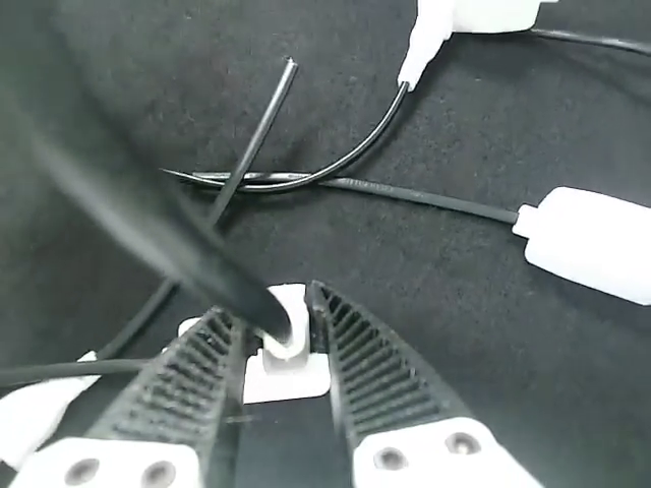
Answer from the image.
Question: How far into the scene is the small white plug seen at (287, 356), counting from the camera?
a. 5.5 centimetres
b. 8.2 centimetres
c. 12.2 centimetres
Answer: c

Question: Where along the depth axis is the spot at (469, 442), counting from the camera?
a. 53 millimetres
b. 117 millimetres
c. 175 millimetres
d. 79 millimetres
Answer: d

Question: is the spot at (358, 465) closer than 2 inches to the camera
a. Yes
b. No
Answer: b

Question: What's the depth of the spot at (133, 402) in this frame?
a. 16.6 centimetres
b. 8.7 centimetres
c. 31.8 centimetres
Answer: b

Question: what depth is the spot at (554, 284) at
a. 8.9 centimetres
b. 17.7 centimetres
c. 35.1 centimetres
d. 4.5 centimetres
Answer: b

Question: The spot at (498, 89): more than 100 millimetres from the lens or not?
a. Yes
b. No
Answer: a

